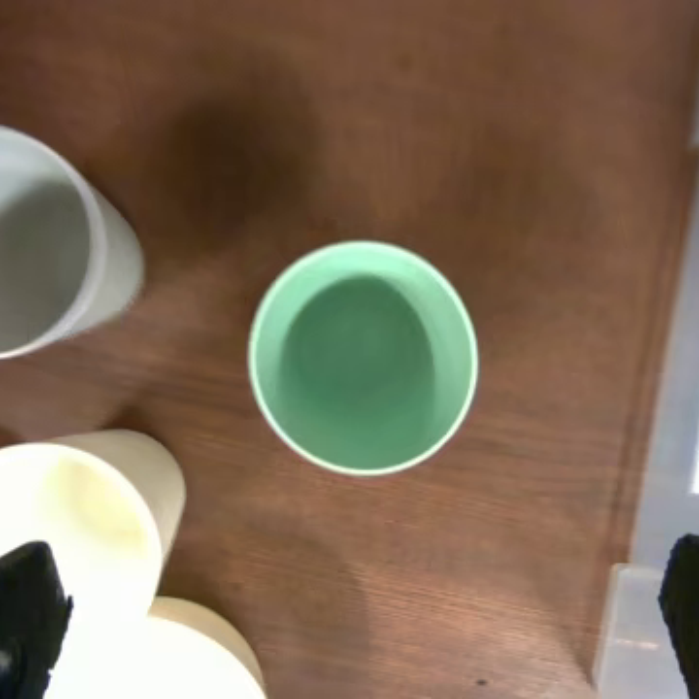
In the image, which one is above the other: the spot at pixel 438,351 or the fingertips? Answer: The spot at pixel 438,351 appears above the fingertips in the image.
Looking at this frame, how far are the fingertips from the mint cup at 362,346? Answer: About 19.9 cm from the mint cup at 362,346.
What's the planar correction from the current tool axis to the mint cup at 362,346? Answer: You'd move 0.3 cm to the left and 5.4 cm down.
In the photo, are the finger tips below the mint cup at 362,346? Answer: Yes.
